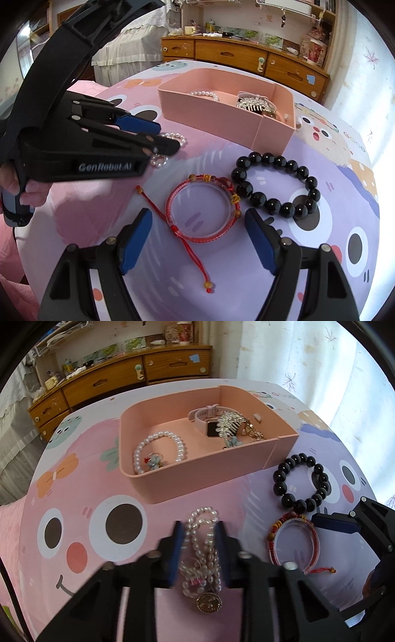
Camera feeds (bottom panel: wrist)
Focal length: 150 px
Input: Is the camera more than 5.9 centimetres away from the pink box near (198,479)? Return a boolean.
Output: True
Input: Can you tell how far the gold pendant near (208,604) is from the camera? No need to be exact. Spell it out.
Output: Nine centimetres
Input: Looking at this photo, is the spot at pixel (89,478) or the spot at pixel (92,560) farther from where the picture was taken?
Output: The spot at pixel (89,478)
Input: How much distance separates the camera from the crystal comb near (227,425)? No need to be exact. Spell it out.
Output: Sixteen centimetres
Input: Need depth of the spot at pixel (274,406) from the camera. No need to be exact. Spell it out.
Output: Twenty-six centimetres
